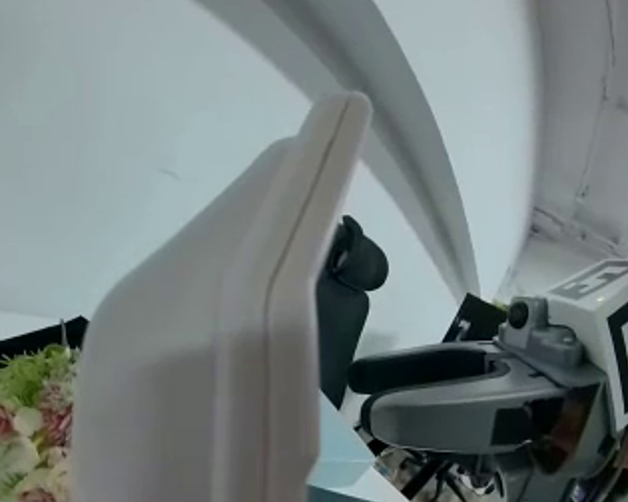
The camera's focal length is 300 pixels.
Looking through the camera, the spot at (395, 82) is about 78 centimeters away.
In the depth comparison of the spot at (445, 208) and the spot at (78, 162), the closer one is the spot at (78, 162).
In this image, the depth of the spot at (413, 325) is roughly 222 centimeters.
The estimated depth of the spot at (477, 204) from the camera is 153 centimeters.
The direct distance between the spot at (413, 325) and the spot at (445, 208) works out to 103 centimeters.
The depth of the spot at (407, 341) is 231 centimeters.
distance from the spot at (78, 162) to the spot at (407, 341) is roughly 236 centimeters
